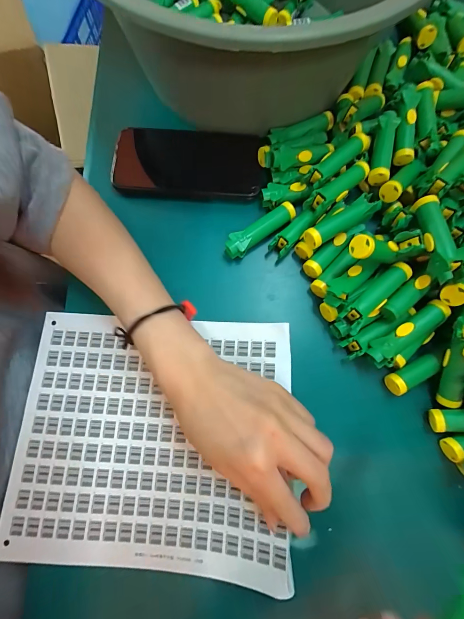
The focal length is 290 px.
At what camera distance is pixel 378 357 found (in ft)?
0.831

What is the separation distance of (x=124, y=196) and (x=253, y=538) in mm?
352

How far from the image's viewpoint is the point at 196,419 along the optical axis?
20.2cm

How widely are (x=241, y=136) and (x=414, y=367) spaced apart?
0.302 meters

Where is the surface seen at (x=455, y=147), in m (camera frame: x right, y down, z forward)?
(0.226, -0.164, 0.291)

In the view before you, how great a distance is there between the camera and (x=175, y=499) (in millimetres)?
249

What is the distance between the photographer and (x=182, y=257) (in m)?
0.362

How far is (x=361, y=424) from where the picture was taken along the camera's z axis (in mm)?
286

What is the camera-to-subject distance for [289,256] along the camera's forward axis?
0.310m

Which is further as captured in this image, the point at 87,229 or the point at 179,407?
the point at 87,229

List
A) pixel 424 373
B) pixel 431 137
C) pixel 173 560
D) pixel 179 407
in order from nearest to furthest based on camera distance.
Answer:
pixel 179 407
pixel 173 560
pixel 424 373
pixel 431 137

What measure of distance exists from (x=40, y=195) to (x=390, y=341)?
1.035ft

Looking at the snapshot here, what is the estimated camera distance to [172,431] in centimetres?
26.2

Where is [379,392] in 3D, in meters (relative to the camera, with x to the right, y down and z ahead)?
(0.142, 0.080, 0.278)

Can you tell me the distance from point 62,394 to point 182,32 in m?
0.306

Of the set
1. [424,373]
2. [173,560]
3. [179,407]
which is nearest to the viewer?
[179,407]

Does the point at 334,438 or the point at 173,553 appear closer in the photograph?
the point at 173,553

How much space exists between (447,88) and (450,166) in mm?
110

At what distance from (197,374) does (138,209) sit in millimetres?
218

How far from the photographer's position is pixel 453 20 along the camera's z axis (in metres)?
0.357

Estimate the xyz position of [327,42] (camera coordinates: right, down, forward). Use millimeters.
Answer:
(68, -189, 204)

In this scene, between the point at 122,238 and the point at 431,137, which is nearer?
the point at 122,238

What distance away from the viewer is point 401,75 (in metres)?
0.338
